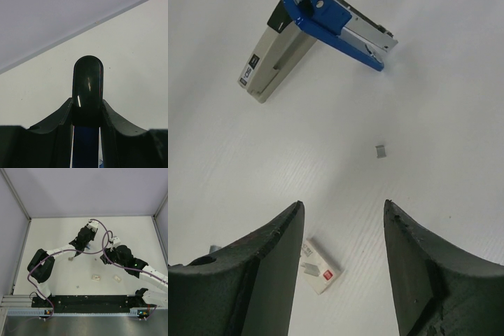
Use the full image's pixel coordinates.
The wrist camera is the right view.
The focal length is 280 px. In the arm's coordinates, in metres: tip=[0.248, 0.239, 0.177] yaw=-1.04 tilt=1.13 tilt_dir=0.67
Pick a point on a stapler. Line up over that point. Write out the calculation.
Stapler: at (333, 28)
Going straight down, the gripper lands at: (386, 222)
Gap right in the picture ≈ -0.025 m
Gap up in the picture ≈ 0.159 m
Picture right, in the arm's axes = (cos(yaw), sin(yaw)) = (cos(-1.04), sin(-1.04)) = (0.506, -0.862)
Picture up, in the arm's axes = (-sin(yaw), cos(yaw)) = (0.862, 0.506)
Move = gap right × picture right + gap up × picture up = -0.025 × (0.506, -0.862) + 0.159 × (0.862, 0.506) = (0.124, 0.102) m
New position = tip + move = (0.248, 0.239) + (0.124, 0.102) = (0.372, 0.341) m
Length of the move = √(0.124² + 0.102²) = 0.161 m
Lined up to begin with (within 0.02 m)? 0.161 ≥ 0.02, so no
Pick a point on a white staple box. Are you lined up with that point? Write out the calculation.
White staple box: at (317, 269)
Going straight down, the gripper lands at: (386, 222)
Gap right in the picture ≈ -0.073 m
Gap up in the picture ≈ -0.050 m
Picture right, in the arm's axes = (cos(yaw), sin(yaw)) = (cos(-1.04), sin(-1.04)) = (0.506, -0.862)
Picture up, in the arm's axes = (-sin(yaw), cos(yaw)) = (0.862, 0.506)
Move = gap right × picture right + gap up × picture up = -0.073 × (0.506, -0.862) + (-0.050) × (0.862, 0.506) = (-0.080, 0.038) m
New position = tip + move = (0.248, 0.239) + (-0.080, 0.038) = (0.168, 0.277) m
Length of the move = √((-0.080)² + 0.038²) = 0.089 m
Lined up (within 0.02 m)? 0.089 ≥ 0.02, so no
